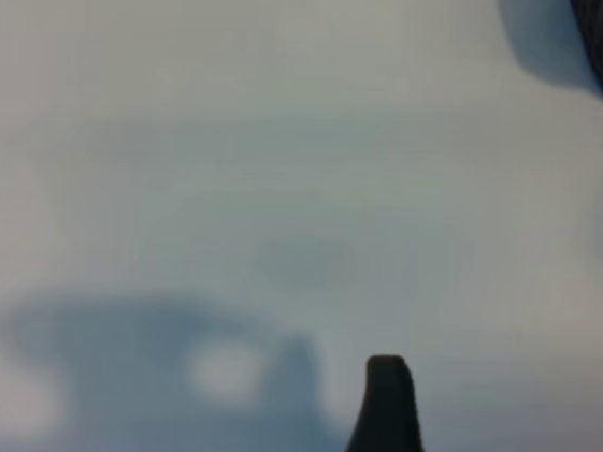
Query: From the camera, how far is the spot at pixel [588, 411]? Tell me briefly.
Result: About 8.8 inches from the camera.
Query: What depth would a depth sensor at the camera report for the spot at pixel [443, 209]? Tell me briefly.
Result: Estimated at 9.8 inches.
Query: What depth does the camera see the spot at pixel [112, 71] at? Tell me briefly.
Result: The spot at pixel [112, 71] sits about 10.6 inches away.
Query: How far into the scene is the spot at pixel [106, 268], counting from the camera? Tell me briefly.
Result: Close to 9.5 inches.
